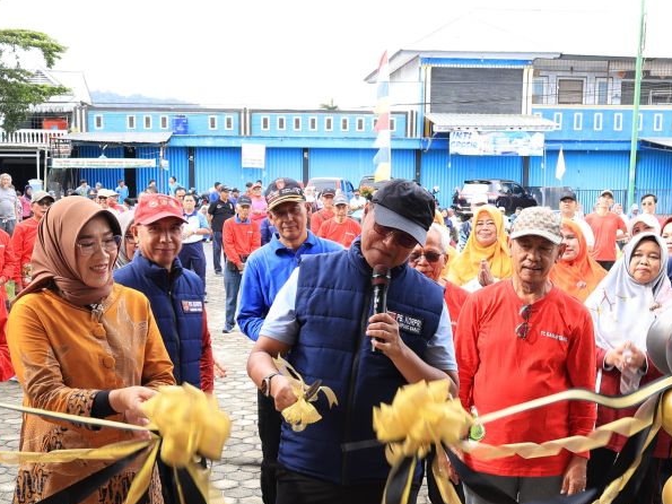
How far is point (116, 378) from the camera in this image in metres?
2.66

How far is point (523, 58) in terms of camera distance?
110ft

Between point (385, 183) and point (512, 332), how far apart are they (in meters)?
1.16

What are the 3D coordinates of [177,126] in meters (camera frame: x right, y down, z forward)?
(-5.82, -4.58, 31.35)

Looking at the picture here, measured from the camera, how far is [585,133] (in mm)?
32449

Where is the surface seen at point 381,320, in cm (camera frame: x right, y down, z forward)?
(14, 22, 266)

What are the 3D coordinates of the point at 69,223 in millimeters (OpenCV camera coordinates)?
(-809, -85, 2560)

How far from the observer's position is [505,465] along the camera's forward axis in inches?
136

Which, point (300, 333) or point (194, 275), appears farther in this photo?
point (194, 275)

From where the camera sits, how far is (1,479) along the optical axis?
5.60 m

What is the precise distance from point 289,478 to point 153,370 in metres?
0.60

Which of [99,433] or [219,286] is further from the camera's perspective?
[219,286]

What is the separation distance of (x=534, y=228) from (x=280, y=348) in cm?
125

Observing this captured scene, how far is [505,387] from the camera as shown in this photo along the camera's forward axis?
11.6ft

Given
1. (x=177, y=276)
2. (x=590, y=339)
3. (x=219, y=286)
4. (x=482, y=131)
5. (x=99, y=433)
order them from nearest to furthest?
(x=99, y=433), (x=590, y=339), (x=177, y=276), (x=219, y=286), (x=482, y=131)

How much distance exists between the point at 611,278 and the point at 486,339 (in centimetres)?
124

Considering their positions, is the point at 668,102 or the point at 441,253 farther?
the point at 668,102

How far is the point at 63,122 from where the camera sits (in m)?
31.7

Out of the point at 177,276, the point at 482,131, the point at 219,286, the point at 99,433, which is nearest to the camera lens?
the point at 99,433

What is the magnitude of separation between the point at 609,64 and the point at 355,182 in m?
11.0

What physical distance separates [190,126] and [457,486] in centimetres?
2904

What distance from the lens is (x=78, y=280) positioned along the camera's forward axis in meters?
2.61

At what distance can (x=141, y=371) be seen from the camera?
2.82 meters
